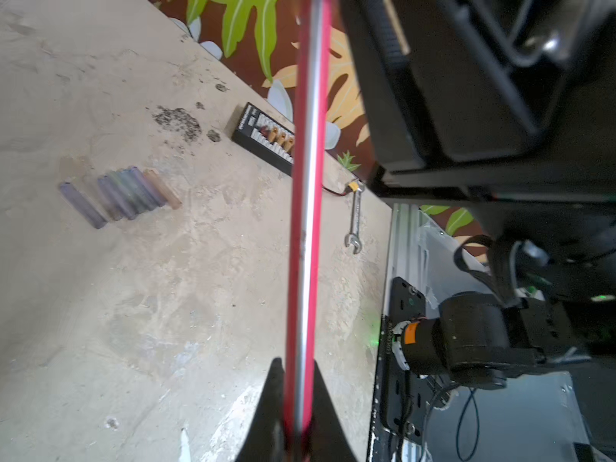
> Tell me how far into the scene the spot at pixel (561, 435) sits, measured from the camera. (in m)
0.533
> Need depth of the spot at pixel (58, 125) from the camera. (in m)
0.240
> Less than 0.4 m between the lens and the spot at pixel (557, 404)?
no
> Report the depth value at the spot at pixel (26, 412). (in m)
0.164
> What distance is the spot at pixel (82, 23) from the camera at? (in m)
0.298
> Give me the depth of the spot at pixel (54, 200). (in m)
0.216
